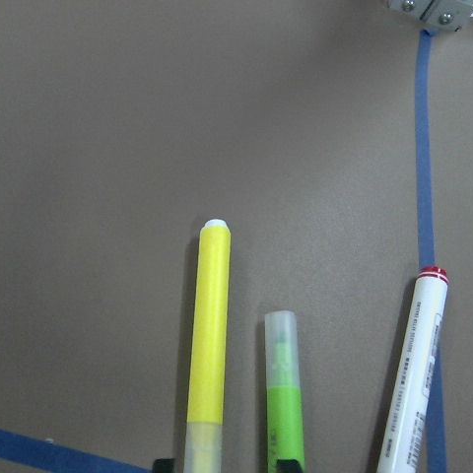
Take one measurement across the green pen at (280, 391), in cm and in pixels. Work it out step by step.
Physical size ~ 1.5 cm
Edge pixels: (266, 392), (300, 391)
Apparent size = sqrt((300 - 266)**2 + (392 - 391)**2) = 34 px
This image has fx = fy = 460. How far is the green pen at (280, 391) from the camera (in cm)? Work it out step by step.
Distance from the camera = focal length * physical size / apparent size = 460 * 1.5 / 34 = 20.3 cm
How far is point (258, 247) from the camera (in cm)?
24.6
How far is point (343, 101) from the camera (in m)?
0.312
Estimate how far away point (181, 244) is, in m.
0.239
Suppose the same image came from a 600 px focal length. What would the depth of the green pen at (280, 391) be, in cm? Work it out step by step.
Distance from the camera = focal length * physical size / apparent size = 600 * 1.5 / 34 = 26.5 cm
